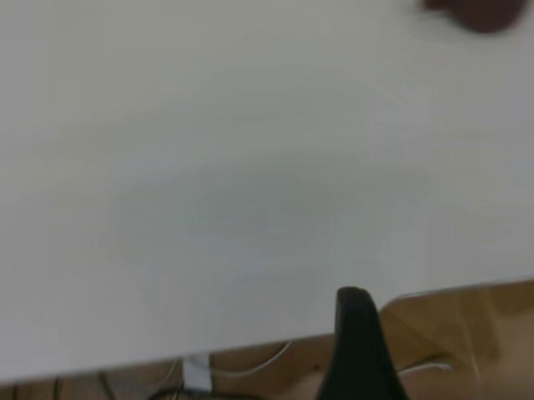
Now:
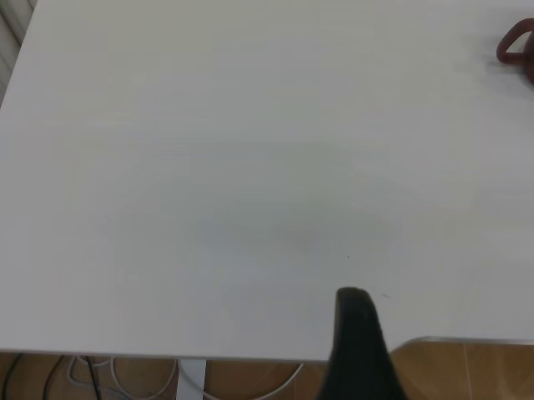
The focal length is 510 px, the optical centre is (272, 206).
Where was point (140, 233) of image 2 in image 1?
[110, 248]
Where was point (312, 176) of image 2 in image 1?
[268, 158]
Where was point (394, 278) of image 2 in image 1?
[363, 244]
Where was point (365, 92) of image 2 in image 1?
[305, 62]
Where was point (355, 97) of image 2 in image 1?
[296, 70]
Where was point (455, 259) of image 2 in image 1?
[418, 214]
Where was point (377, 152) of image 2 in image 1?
[327, 122]
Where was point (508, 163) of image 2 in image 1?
[454, 110]
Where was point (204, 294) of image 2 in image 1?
[185, 295]
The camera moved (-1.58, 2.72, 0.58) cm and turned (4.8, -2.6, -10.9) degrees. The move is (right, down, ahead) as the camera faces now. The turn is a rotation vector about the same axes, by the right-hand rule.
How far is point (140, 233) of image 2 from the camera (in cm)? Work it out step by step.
In image 1: (110, 248)
Lens distortion: small
With the camera's turn undone = (110, 248) rotated by (-4.8, 2.6, 10.9) degrees = (125, 261)
Shift in y = 261 - 233 = 28 px
Pixels from centre = 261 - 206 = 55 px
Depth = (focal length × move down - pixels from centre × move ahead) / shift = (510 × 2.72 - 55 × 0.58) / 28 = (1387.2 - 31.9) / 28 = 1355.3 / 28 = 48.4 cm
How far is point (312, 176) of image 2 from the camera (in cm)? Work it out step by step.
In image 1: (268, 158)
Lens distortion: small
With the camera's turn undone = (268, 158) rotated by (-4.8, 2.6, 10.9) degrees = (296, 203)
Shift in y = 203 - 176 = 27 px
Pixels from centre = 203 - 206 = -3 px
Depth = (focal length × move down - pixels from centre × move ahead) / shift = (510 × 2.72 - (-3) × 0.58) / 27 = (1387.2 - (-1.74)) / 27 = 1388.94 / 27 = 51.4 cm
